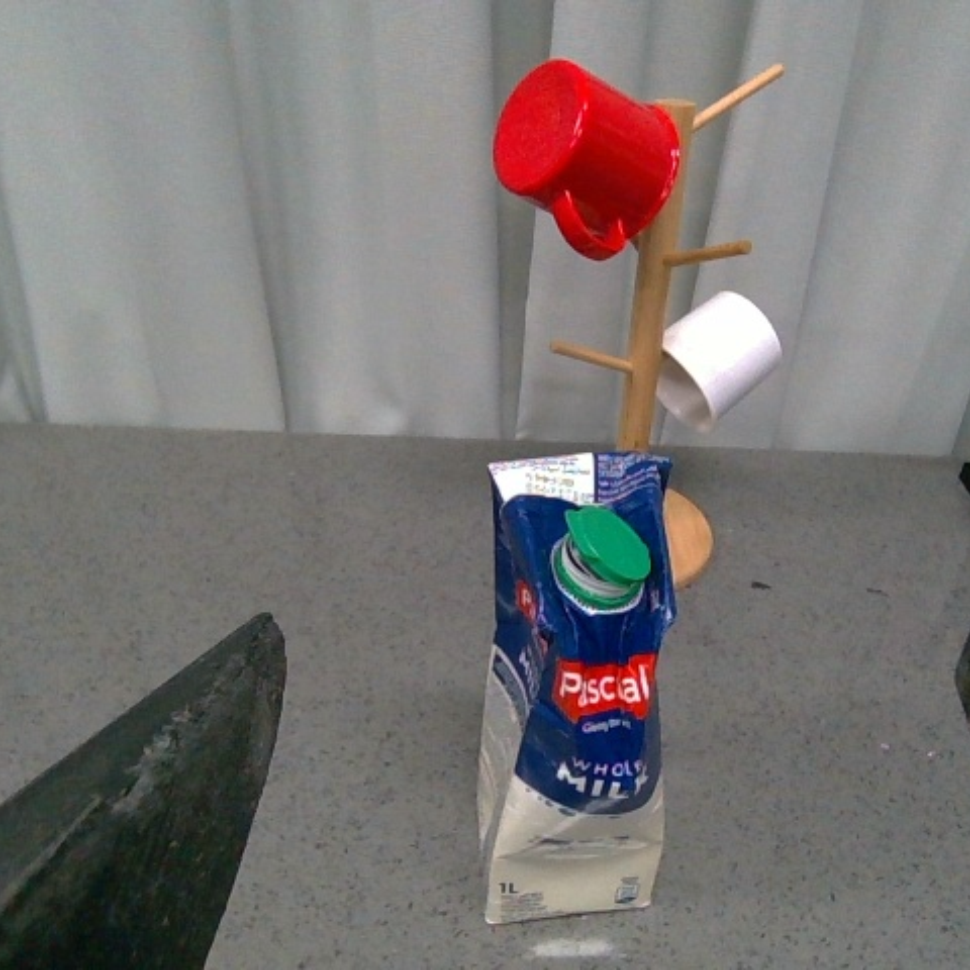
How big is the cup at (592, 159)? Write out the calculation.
True size ≈ 9.5 cm
Endpoints: (508, 97), (659, 209)
Apparent size = √((659 - 508)² + (209 - 97)²) = 188 px
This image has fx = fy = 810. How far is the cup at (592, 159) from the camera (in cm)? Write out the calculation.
Distance from the camera = focal length × true size / apparent size = 810 × 9.5 / 188 = 40.9 cm
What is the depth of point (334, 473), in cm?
64.1
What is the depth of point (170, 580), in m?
0.52
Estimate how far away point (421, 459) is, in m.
0.67
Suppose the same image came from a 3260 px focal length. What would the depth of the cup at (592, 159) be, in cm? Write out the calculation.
Distance from the camera = focal length × true size / apparent size = 3260 × 9.5 / 188 = 164.7 cm
